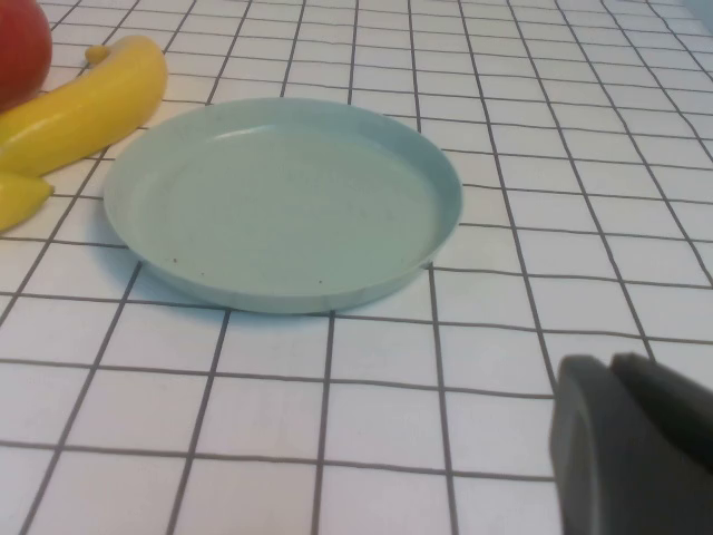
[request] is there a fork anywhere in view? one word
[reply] No
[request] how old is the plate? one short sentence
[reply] I can't tell its age from a photo.
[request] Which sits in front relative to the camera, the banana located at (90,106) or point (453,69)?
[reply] The banana located at (90,106).
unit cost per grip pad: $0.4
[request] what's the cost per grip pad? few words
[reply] $0.4 per pad
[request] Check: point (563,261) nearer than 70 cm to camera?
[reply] Yes.
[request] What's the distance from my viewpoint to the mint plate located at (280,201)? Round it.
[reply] 38 cm.
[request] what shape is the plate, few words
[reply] Round and shallow
